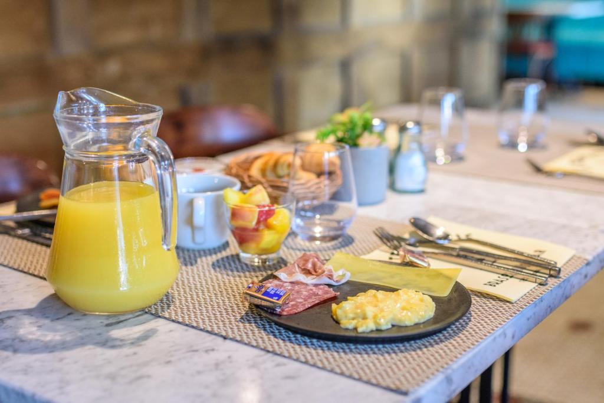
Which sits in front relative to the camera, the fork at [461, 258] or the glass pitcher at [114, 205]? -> the glass pitcher
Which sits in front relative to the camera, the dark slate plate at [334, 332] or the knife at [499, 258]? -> the dark slate plate
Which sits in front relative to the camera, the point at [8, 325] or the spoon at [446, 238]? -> the point at [8, 325]
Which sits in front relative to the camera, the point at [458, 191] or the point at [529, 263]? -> the point at [529, 263]
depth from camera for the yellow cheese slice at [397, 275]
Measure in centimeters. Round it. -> 117 centimeters
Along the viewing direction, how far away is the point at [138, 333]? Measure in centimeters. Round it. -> 107 centimeters
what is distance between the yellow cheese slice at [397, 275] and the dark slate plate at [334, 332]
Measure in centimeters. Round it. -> 15 centimeters
